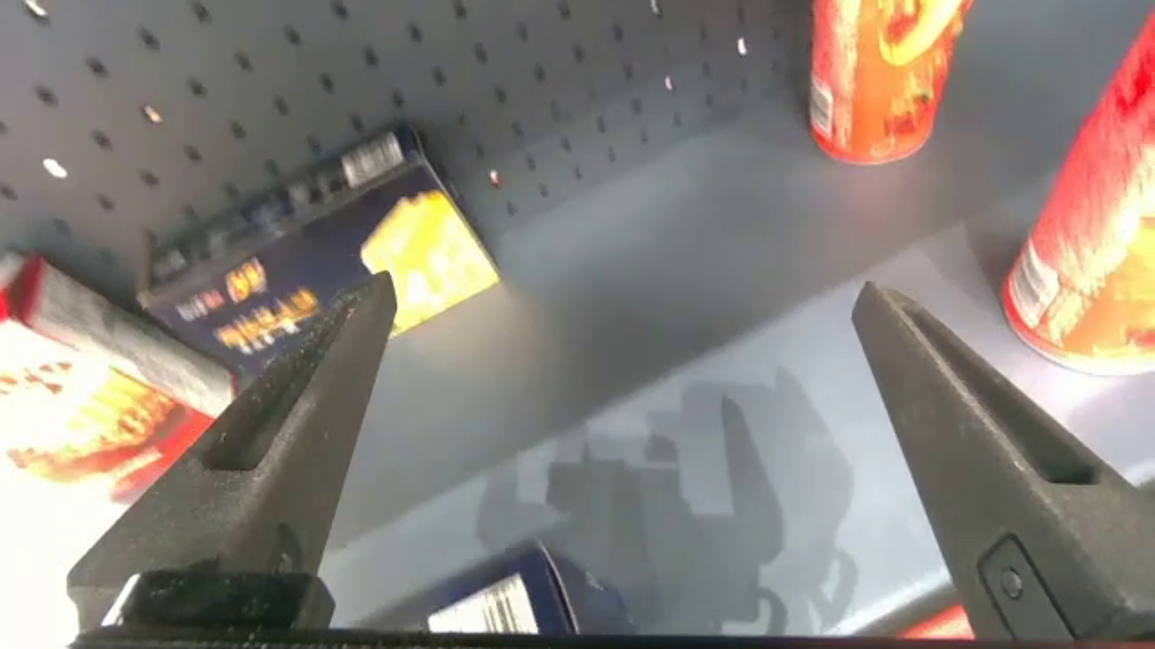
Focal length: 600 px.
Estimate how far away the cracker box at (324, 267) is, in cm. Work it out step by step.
True size ≈ 16.2 cm
Edges: (184, 339), (452, 202)
Apparent size = √((452 - 184)² + (339 - 202)²) = 301 px
Depth = focal length · true size / apparent size = 600 · 16.2 / 301 = 32.3 cm
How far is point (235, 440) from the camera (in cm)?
8.1
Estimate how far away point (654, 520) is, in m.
0.280
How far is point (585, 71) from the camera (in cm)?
34.7
